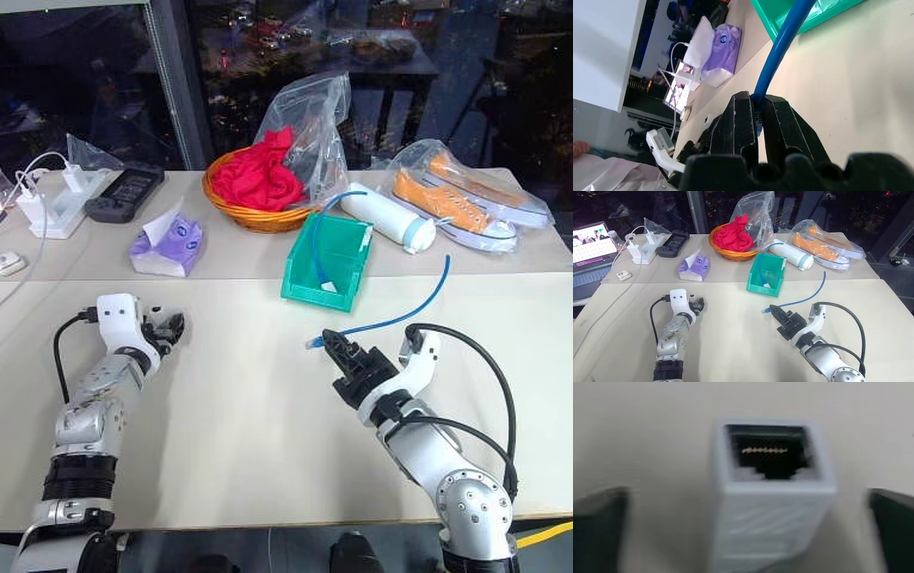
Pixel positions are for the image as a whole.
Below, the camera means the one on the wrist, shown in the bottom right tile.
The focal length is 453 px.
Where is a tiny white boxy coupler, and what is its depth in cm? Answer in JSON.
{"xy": [768, 503], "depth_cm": 8.4}
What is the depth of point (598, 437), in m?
0.128
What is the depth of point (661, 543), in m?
0.106
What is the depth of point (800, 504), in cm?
8.3
